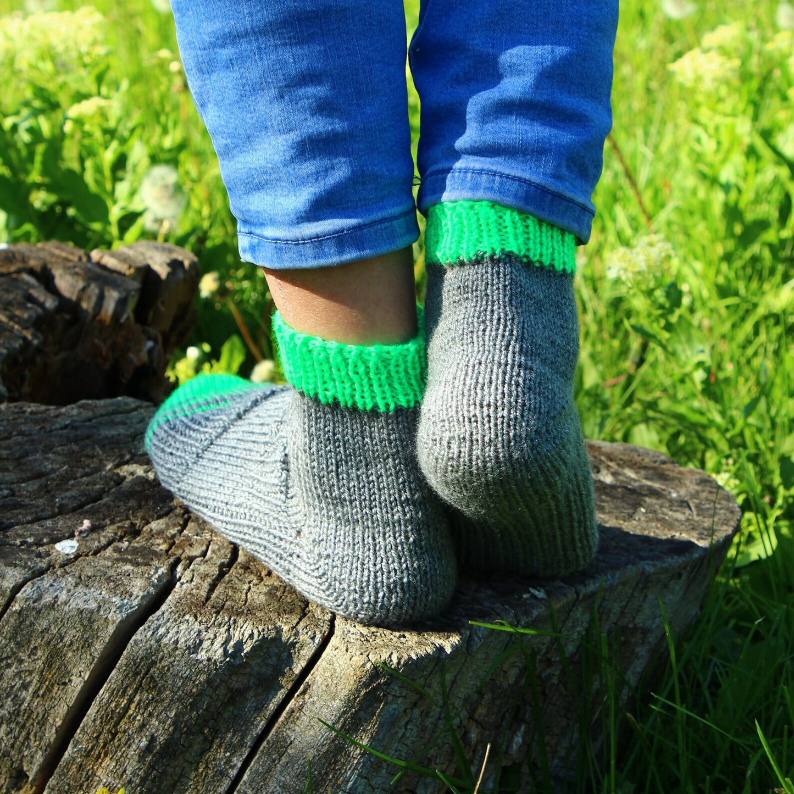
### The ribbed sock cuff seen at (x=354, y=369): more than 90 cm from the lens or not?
No.

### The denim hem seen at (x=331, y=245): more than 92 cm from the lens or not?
No.

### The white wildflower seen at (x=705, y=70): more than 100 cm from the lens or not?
Yes.

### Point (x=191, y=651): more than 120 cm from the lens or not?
No.

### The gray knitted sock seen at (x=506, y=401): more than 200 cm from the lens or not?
No.

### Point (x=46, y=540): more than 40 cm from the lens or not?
Yes.

